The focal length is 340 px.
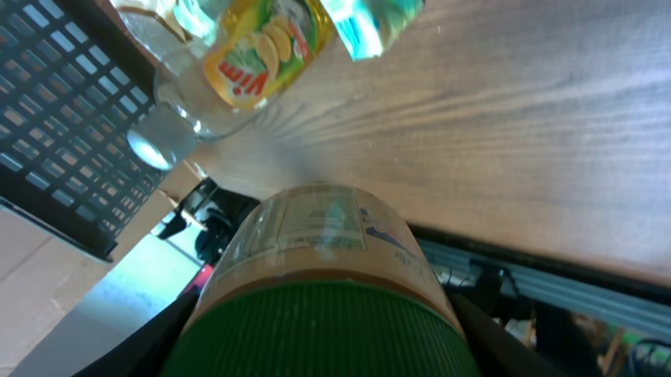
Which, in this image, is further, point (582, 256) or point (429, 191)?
point (429, 191)

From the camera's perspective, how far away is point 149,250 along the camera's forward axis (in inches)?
112.41

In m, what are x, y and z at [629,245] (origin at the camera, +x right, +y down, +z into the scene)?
(0.222, 0.044, 0.252)

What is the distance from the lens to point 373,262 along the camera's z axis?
73mm

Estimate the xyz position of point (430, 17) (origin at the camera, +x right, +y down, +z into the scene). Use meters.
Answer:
(0.061, -0.105, 0.209)

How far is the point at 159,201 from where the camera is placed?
0.920 metres

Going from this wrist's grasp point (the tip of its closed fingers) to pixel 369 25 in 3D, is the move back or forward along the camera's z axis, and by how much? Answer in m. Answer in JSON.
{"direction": "forward", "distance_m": 0.084}

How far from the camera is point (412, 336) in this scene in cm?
6.0

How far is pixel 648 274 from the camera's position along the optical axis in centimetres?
26.3

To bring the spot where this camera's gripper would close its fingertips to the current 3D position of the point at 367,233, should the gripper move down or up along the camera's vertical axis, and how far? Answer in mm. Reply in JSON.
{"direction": "up", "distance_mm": 24}

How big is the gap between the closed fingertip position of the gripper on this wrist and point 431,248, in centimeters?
35.2

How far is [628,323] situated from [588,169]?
0.631 ft

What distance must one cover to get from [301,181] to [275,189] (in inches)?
5.27

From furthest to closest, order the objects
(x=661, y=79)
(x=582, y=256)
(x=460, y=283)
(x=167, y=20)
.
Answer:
(x=460, y=283) → (x=167, y=20) → (x=582, y=256) → (x=661, y=79)

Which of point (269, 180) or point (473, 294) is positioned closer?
point (473, 294)

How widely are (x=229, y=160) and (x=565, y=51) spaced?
0.638 metres

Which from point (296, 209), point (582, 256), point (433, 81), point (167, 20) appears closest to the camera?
point (296, 209)

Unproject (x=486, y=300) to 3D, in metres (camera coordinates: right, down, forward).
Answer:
(0.166, 0.121, 0.363)

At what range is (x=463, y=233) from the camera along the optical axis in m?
0.379

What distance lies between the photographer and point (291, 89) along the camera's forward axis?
0.364 metres

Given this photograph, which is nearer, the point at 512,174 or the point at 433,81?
the point at 433,81

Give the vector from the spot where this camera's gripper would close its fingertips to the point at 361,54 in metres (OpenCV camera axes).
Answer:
(0.017, -0.111, 0.101)

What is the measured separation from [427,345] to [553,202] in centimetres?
25.9

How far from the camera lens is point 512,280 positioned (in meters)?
0.364

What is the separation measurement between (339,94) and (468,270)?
25.8 centimetres

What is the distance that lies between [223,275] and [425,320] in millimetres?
45

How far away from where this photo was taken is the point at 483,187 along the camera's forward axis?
30.2cm
